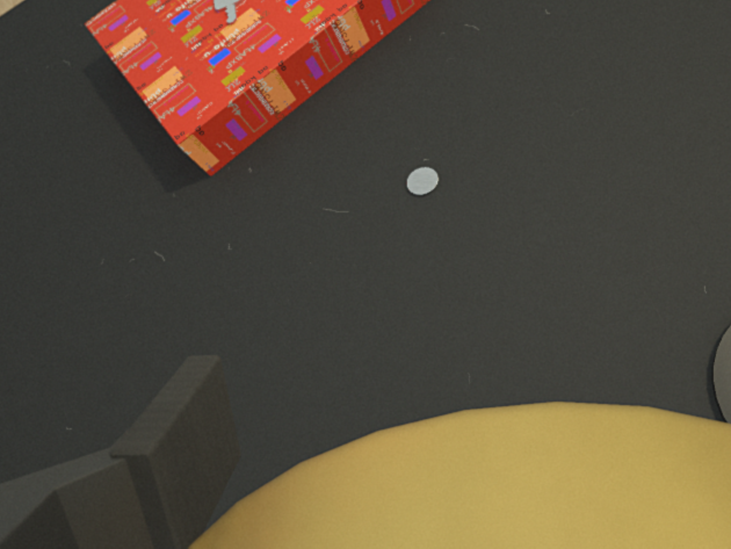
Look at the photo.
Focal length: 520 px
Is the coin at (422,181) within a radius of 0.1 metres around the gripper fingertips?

no

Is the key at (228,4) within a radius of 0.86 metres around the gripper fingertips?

yes

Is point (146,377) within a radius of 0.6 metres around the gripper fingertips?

yes

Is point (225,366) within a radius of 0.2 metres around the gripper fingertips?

no

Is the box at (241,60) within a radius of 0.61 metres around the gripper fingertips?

yes

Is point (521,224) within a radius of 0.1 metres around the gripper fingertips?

no

